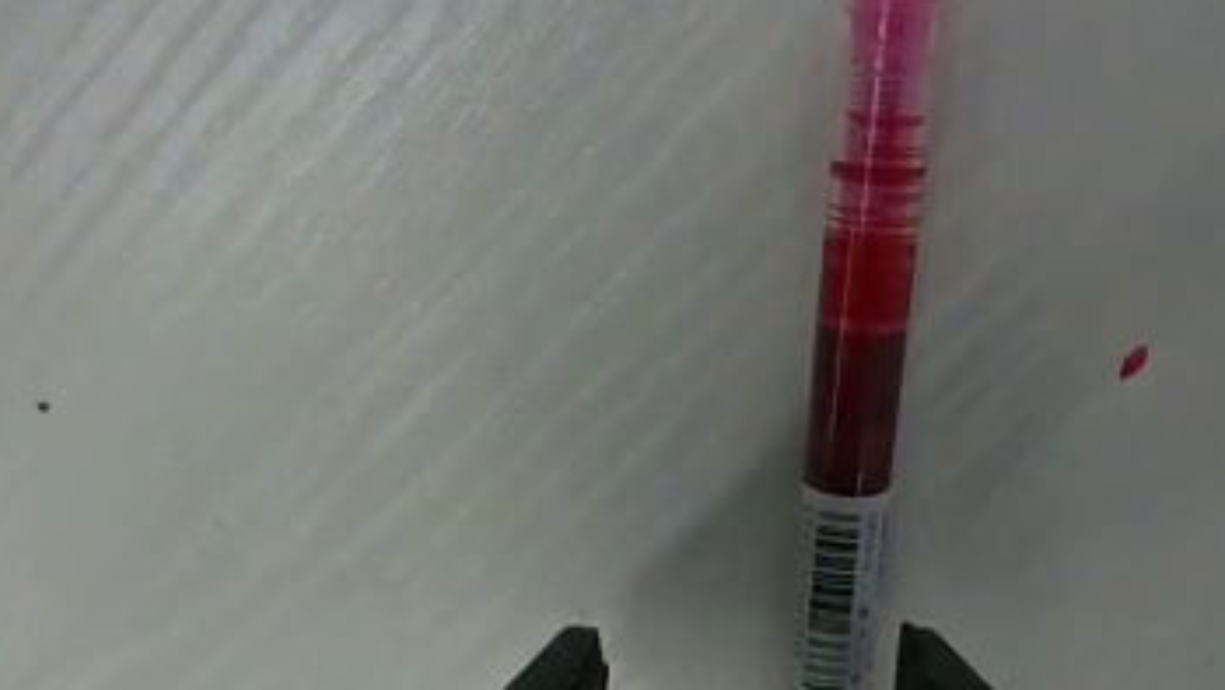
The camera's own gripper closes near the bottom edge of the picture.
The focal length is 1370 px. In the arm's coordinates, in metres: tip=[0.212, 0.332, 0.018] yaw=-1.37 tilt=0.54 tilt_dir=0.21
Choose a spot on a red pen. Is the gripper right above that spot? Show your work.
Red pen: pixel (873, 232)
Spot straight below the gripper: (743, 623)
Offset right in the image ≈ 0.013 m
Offset up in the image ≈ 0.046 m
Image right, in the arm's axes = (cos(yaw), sin(yaw)) = (cos(-1.37), sin(-1.37)) = (0.199, -0.980)
Image up, in the arm's axes = (-sin(yaw), cos(yaw)) = (0.980, 0.199)
Move = offset right × image right + offset up × image up = 0.013 × (0.199, -0.980) + 0.046 × (0.980, 0.199) = (0.048, -0.004) m
Target = tip + move = (0.212, 0.332) + (0.048, -0.004) = (0.260, 0.328) m
Length of the move = √(0.048² + (-0.004)²) = 0.048 m
Lined up (within 0.02 m)? 0.048 ≥ 0.02, so no
